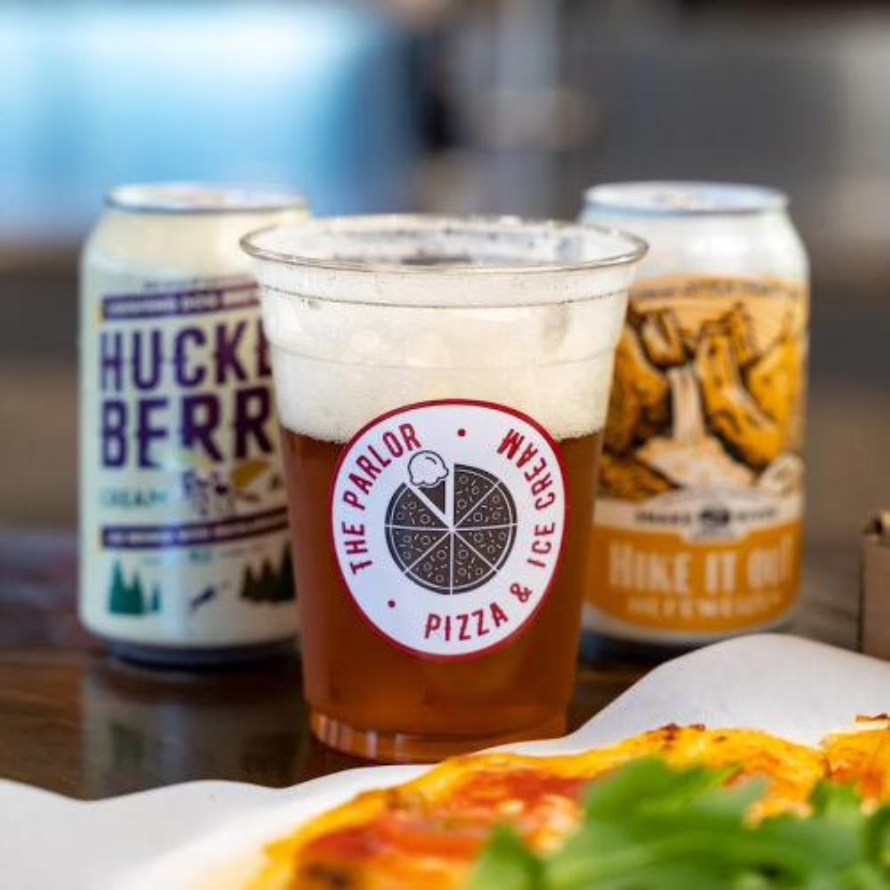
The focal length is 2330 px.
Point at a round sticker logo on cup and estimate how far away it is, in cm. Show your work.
Location: (449, 525)
Opposite edges: (431, 657), (465, 401)
Span in the image = √((465 - 431)² + (657 - 401)²) = 258 px
Actual span ≈ 5.9 cm
Depth = focal length · actual span / span in the image = 2330 · 5.9 / 258 = 53.3 cm
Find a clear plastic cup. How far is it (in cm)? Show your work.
Location: (440, 467)
Opposite edges: (435, 755), (445, 221)
Span in the image = √((445 - 435)² + (755 - 221)²) = 534 px
Actual span ≈ 12.2 cm
Depth = focal length · actual span / span in the image = 2330 · 12.2 / 534 = 53.2 cm
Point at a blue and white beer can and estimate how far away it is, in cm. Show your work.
Location: (180, 429)
Opposite edges: (173, 184), (187, 661)
Span in the image = √((187 - 173)² + (661 - 184)²) = 477 px
Actual span ≈ 12.2 cm
Depth = focal length · actual span / span in the image = 2330 · 12.2 / 477 = 59.6 cm
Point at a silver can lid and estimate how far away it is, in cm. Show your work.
Location: (684, 198)
Opposite edges: (584, 198), (787, 200)
Span in the image = √((787 - 584)² + (200 - 198)²) = 203 px
Actual span ≈ 5.4 cm
Depth = focal length · actual span / span in the image = 2330 · 5.4 / 203 = 62.0 cm
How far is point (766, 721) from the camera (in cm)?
54.6
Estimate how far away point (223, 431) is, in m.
0.593
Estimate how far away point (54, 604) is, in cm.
66.2
